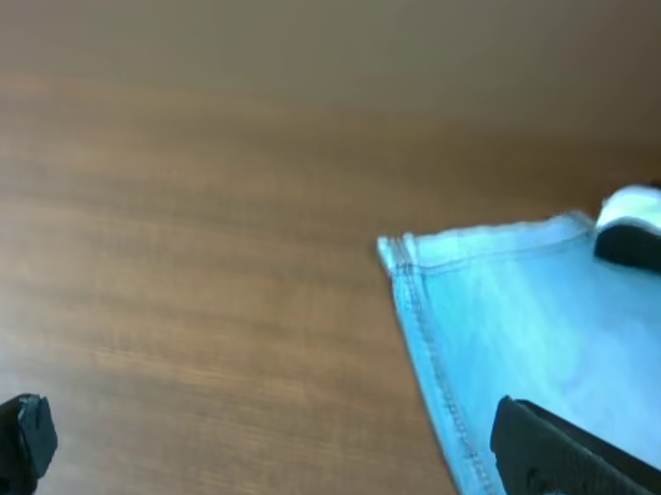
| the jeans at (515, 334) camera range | 14.2 inches |
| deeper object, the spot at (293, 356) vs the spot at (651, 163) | the spot at (651, 163) |
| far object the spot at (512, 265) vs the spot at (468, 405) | the spot at (512, 265) |
